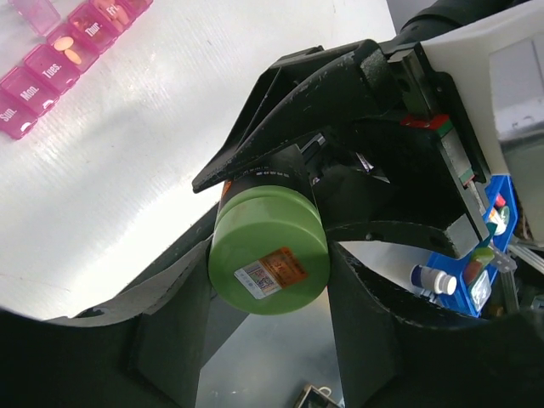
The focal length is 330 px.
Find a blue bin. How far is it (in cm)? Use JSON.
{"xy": [460, 302], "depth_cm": 79.2}
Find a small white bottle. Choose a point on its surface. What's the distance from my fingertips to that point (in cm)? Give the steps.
Where the fingertips would meet: pixel (270, 247), depth ≈ 14.9 cm
Small white bottle: pixel (427, 278), depth ≈ 73.7 cm
Forward = object depth - fingertip depth = 73.7 - 14.9 = 58.8 cm
Right of the fingertips ≈ 34.4 cm
Down from the fingertips ≈ 13.6 cm
Distance = √(forward² + right² + down²) = √(58.8² + 34.4² + 13.6²) = 69.5 cm
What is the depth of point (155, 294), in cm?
8.7
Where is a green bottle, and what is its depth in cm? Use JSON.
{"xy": [269, 267], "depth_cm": 13.3}
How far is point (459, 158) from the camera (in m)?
0.125
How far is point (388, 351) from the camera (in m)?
0.068
